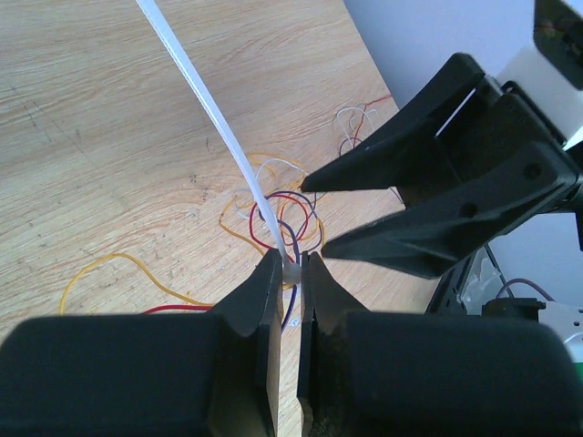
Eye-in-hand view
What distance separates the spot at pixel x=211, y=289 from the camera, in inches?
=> Around 13.1 in
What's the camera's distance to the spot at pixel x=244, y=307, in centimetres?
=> Around 8.5 cm
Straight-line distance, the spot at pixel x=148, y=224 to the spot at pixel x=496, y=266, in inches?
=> Around 29.0 in
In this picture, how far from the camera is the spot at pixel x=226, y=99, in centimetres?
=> Around 39.5 cm
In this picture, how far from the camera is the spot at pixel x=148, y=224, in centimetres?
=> Around 30.7 cm
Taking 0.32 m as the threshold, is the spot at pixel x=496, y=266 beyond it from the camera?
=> Yep
